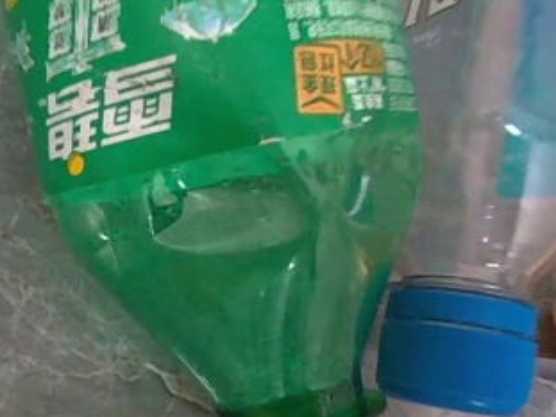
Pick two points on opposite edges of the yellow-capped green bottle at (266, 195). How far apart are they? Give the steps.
Real size ≈ 5.3 cm
Opposite edges: (66, 232), (421, 167)
Size in the image = √((421 − 66)² + (232 − 167)²) = 361 px
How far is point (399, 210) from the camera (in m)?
0.10
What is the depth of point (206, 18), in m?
0.09
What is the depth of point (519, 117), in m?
0.12
